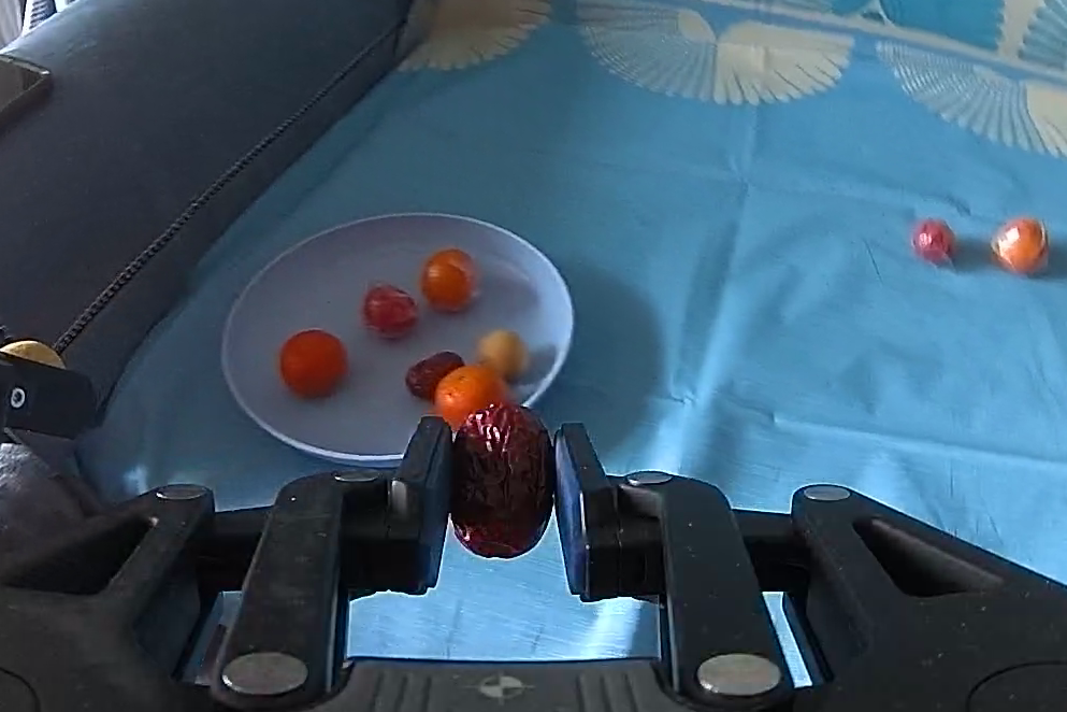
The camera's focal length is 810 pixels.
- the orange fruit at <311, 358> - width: 1.5 in
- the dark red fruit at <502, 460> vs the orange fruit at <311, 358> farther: the orange fruit
